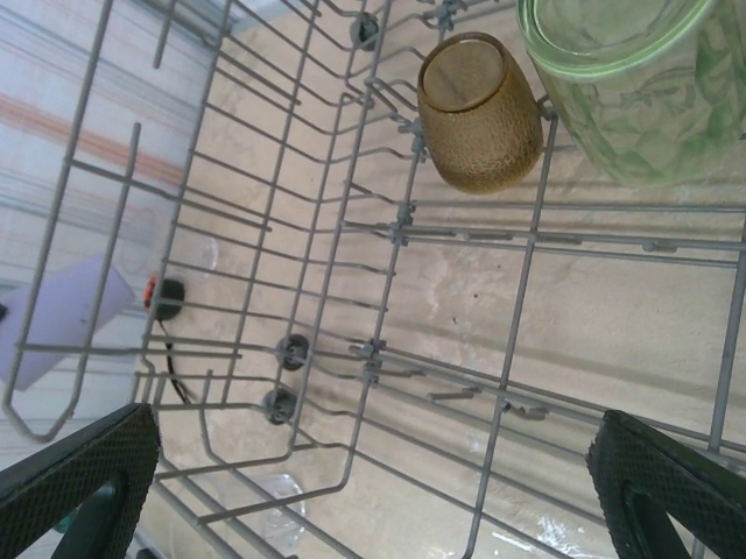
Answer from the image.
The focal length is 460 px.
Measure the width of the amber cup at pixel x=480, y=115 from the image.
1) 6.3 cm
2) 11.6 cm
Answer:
1
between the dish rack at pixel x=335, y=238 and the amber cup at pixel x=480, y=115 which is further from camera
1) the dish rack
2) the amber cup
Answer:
1
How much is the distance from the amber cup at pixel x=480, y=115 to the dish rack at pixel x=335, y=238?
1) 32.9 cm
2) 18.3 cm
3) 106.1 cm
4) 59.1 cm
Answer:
2
